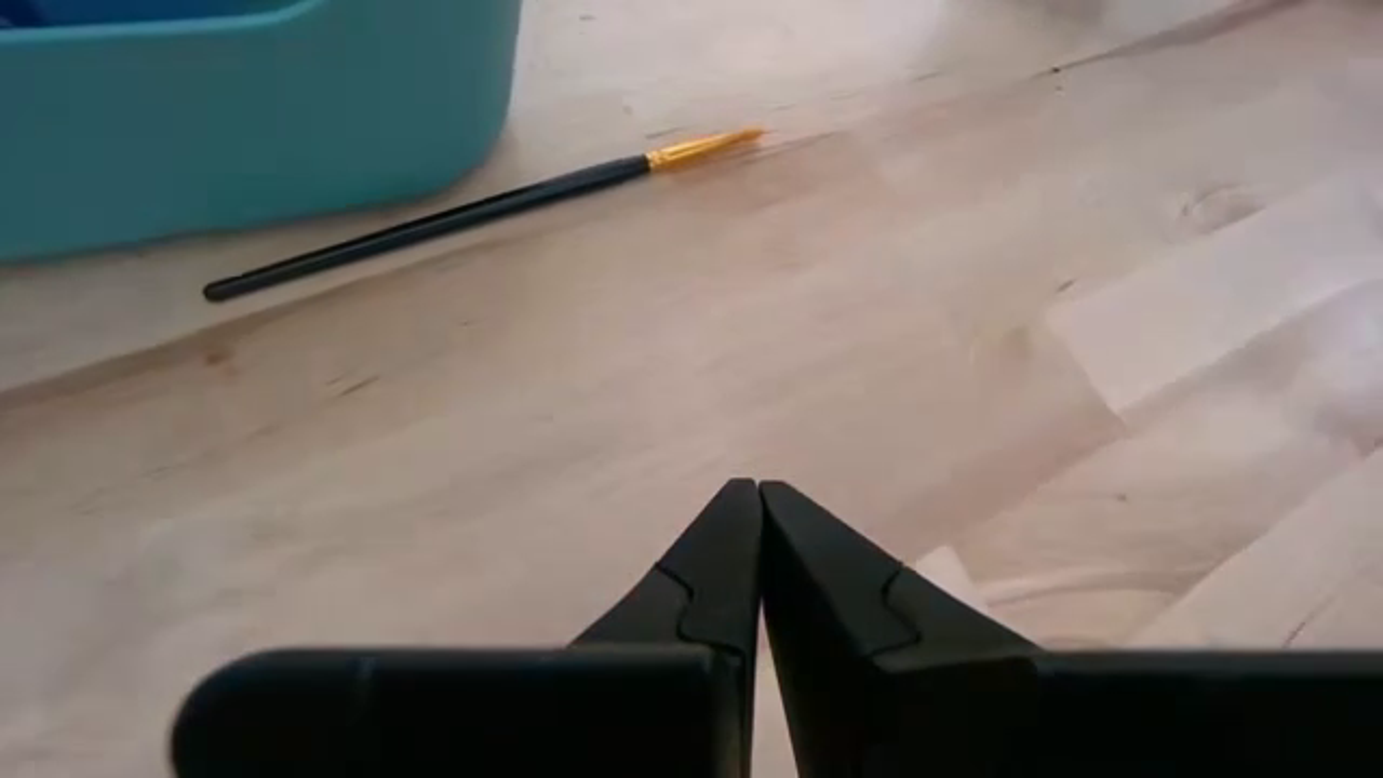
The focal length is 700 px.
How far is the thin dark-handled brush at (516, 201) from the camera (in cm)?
21.2
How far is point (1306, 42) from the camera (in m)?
0.334
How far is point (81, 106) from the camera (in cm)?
13.5
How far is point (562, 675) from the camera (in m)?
0.035
